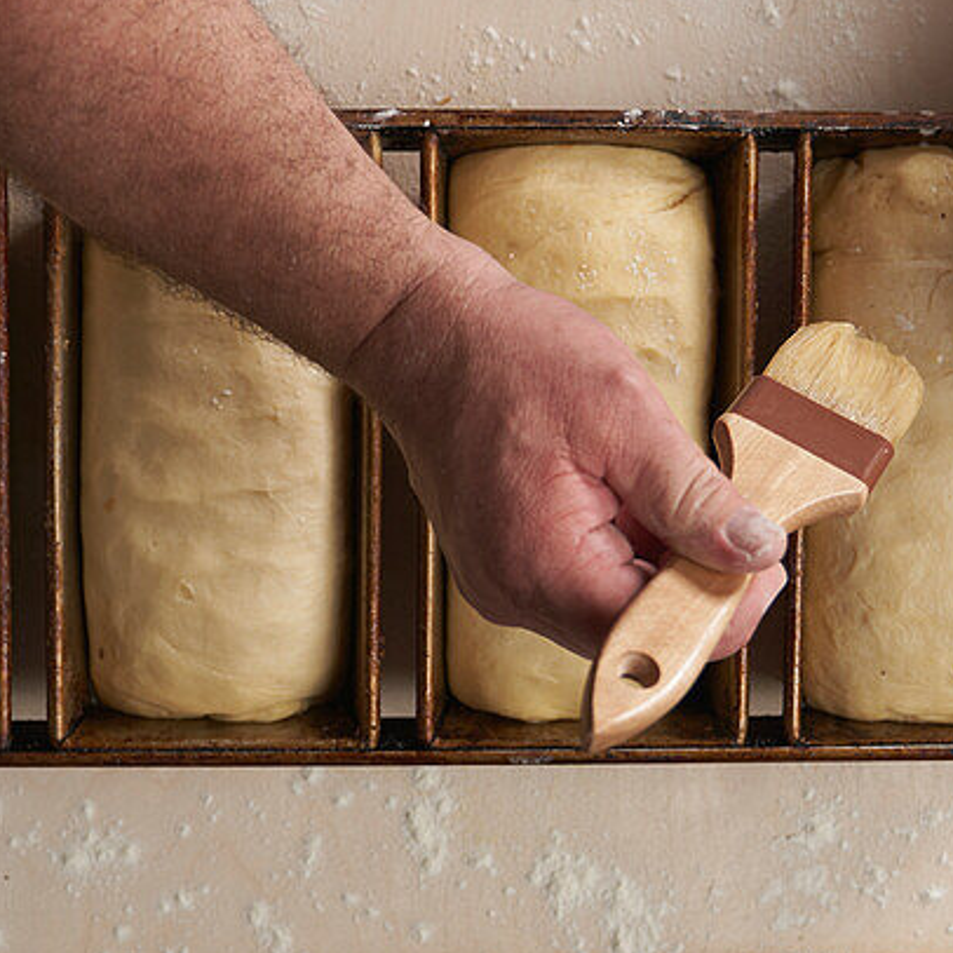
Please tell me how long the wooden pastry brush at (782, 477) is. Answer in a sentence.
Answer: In the real world, the longest dimension of the wooden pastry brush at (782, 477) is about 153mm.
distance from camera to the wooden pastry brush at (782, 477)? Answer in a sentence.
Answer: The wooden pastry brush at (782, 477) lies at roughly 569mm from the camera.
